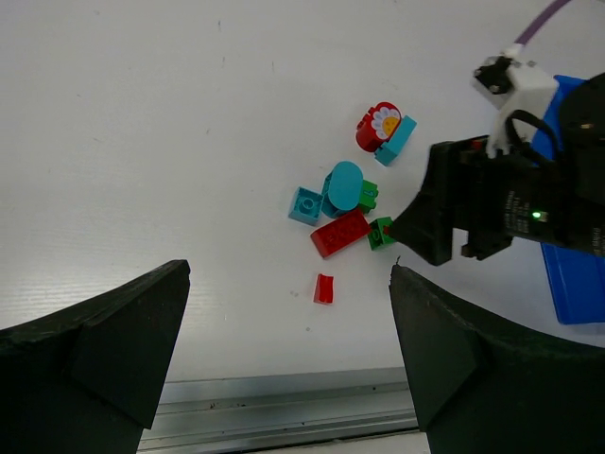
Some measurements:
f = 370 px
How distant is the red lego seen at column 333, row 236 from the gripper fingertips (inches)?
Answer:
about 10.7 inches
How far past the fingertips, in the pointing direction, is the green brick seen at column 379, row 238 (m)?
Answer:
about 0.186 metres
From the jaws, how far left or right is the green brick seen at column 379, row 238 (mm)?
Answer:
right: 94 millimetres
